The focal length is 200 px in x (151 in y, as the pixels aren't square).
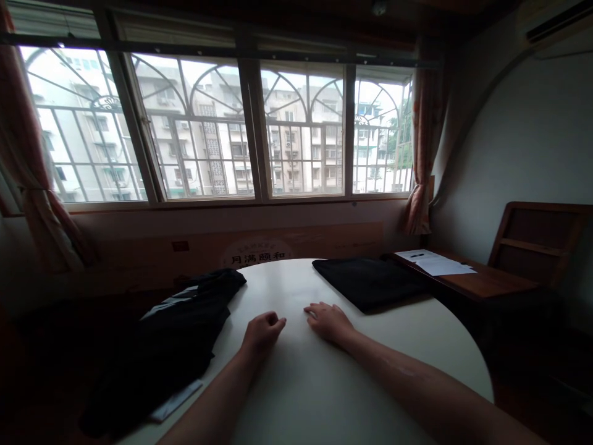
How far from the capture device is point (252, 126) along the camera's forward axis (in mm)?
1407

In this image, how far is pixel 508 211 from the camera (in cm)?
123.3

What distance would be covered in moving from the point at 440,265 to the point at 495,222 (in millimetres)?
554

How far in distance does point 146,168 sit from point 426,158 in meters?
2.083

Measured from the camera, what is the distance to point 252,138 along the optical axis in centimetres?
143.6

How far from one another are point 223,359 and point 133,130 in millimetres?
1678

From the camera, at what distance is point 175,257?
1.541m

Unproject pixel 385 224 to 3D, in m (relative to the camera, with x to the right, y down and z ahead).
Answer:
(0.919, 0.030, 1.982)

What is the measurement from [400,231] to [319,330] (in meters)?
1.773

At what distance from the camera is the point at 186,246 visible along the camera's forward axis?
1.518 metres

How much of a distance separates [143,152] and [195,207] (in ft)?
1.768

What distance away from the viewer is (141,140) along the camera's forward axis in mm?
1290

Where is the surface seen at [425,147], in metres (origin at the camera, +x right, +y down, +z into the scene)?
(1.050, -0.815, 1.564)

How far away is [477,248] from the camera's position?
140.9 centimetres

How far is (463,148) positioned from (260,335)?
2015 mm

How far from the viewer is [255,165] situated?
4.879ft

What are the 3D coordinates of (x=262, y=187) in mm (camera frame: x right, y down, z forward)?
(-261, -368, 1558)

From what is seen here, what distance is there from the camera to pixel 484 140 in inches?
50.78
